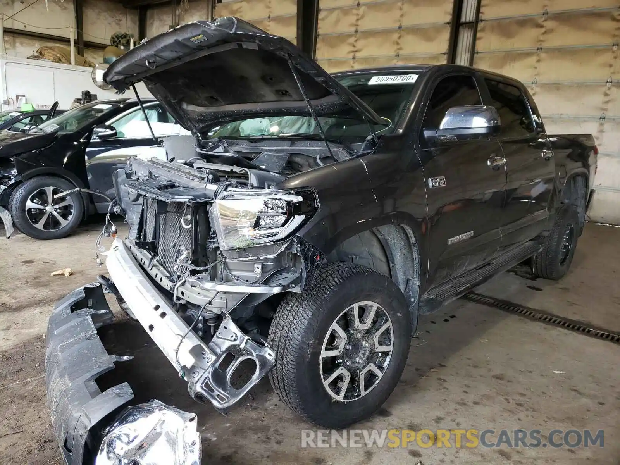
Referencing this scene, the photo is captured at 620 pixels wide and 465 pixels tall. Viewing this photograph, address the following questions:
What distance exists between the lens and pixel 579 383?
2.73m

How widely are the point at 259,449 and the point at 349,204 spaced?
3.87ft

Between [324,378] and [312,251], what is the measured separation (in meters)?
0.62

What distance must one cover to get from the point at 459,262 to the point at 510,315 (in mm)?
1251

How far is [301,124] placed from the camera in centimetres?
283

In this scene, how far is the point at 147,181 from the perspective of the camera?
2379mm

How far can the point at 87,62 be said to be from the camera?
12.2 meters

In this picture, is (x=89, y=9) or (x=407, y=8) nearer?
(x=407, y=8)

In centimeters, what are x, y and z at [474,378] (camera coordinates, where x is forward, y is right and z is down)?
(273, 98, 87)

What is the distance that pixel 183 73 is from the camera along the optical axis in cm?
254

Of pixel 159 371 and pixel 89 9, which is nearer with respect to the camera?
pixel 159 371

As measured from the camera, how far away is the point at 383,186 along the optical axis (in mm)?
2164

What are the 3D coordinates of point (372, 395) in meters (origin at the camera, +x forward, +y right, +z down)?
(2.24, 0.31, 0.80)

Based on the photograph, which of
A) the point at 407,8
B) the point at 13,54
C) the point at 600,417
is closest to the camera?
the point at 600,417

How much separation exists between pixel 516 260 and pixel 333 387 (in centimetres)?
219

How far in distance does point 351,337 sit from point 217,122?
1.77 m

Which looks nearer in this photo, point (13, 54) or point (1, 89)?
point (1, 89)

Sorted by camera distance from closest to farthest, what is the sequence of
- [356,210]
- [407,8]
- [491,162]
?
[356,210]
[491,162]
[407,8]

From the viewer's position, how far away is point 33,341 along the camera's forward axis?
299 cm

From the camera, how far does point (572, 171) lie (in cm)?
406

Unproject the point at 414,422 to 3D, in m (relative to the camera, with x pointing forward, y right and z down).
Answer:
(2.30, 0.53, 0.96)

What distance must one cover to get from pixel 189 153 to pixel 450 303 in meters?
2.43

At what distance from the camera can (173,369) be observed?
8.86 feet
